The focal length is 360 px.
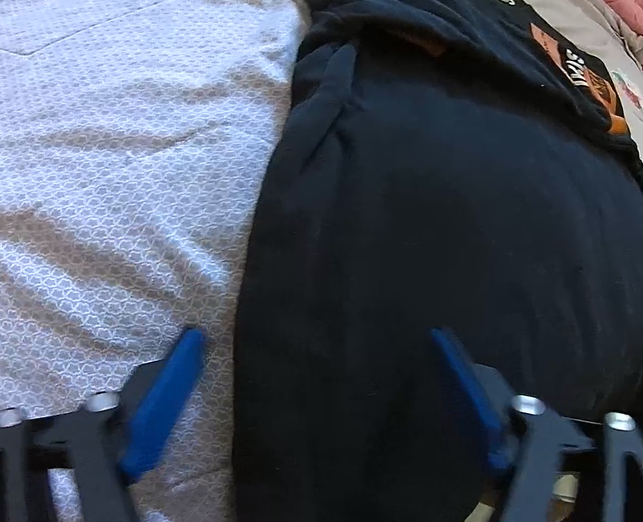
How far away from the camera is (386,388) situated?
11.8cm

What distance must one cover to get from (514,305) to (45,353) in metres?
0.189

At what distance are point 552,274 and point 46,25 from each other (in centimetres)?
32.3

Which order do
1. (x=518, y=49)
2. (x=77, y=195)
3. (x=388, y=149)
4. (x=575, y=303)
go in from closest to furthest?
1. (x=77, y=195)
2. (x=388, y=149)
3. (x=575, y=303)
4. (x=518, y=49)

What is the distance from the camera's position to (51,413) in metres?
0.089

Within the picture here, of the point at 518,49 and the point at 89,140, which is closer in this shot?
the point at 89,140

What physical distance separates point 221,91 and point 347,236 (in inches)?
3.42

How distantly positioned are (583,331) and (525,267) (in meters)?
0.062

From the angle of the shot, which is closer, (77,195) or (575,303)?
(77,195)

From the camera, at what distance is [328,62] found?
0.472 ft

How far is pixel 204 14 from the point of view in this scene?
0.522ft

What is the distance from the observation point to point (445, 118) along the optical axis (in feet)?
0.530

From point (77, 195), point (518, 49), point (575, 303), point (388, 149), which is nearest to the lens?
point (77, 195)

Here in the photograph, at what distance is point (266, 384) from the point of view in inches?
4.05

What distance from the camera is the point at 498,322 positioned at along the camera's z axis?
0.138 meters

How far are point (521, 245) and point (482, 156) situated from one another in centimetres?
4.9

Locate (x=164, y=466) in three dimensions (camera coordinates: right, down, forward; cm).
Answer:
(-5.2, 7.0, 9.6)

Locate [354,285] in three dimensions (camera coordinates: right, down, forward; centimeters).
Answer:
(1.1, 0.8, 11.9)

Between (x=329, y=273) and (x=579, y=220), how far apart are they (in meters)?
0.175

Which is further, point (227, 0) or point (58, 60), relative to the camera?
point (227, 0)

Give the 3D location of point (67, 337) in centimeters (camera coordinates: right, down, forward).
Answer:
(-8.5, 2.7, 9.6)

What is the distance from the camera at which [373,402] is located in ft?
0.378

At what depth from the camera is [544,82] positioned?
7.72 inches
